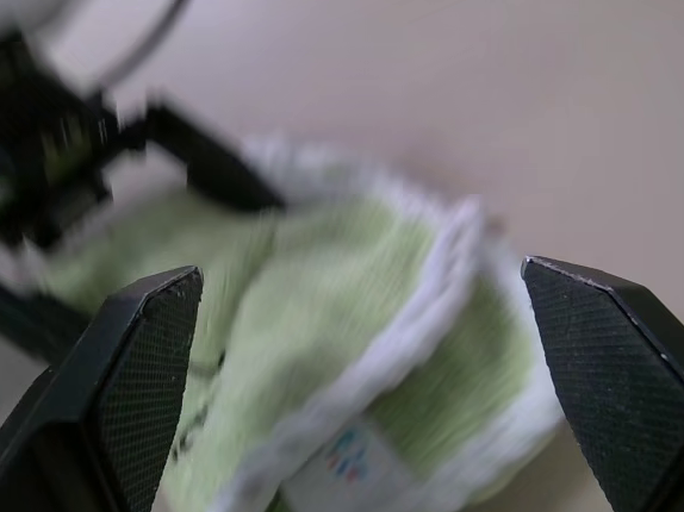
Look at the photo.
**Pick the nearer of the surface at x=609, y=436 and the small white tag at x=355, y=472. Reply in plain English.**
Between the surface at x=609, y=436 and the small white tag at x=355, y=472, the lens is nearest to the surface at x=609, y=436.

